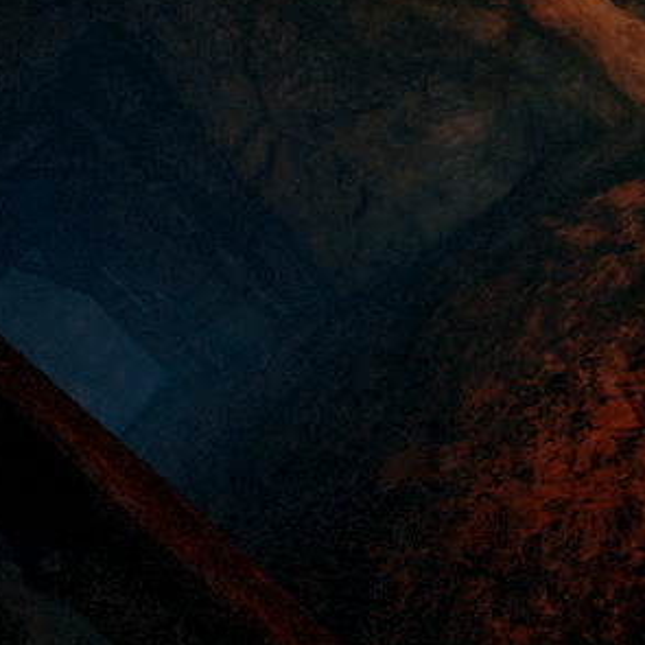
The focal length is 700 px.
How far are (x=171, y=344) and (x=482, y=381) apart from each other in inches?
353

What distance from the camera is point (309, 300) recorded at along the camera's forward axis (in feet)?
30.0

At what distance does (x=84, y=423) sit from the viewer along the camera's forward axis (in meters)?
2.19

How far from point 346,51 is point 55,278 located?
25.7ft

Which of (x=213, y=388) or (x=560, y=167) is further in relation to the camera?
(x=213, y=388)

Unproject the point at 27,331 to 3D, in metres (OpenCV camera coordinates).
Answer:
(-7.04, 0.20, 15.76)

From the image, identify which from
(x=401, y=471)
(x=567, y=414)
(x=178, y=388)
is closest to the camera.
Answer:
(x=567, y=414)

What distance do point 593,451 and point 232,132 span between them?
554 centimetres

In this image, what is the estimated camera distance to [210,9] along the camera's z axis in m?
6.61

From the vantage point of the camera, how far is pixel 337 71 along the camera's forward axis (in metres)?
6.69

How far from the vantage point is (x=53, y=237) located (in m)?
11.1

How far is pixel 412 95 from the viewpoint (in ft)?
21.8

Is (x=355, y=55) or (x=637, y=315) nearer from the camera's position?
(x=637, y=315)

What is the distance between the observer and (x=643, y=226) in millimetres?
4561

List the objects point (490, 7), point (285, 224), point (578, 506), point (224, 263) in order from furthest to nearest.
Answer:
point (224, 263) → point (285, 224) → point (490, 7) → point (578, 506)

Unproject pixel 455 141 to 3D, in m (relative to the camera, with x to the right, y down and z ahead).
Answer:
(1.20, -1.71, 6.78)

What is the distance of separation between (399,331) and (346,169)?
2.19 metres

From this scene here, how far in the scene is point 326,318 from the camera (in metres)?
8.73

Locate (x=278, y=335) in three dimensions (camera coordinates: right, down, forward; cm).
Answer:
(-63, 15, 943)

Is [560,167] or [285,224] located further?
[285,224]

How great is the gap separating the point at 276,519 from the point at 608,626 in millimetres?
2829

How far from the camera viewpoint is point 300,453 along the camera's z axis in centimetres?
585

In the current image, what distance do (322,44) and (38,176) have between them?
5.62 m
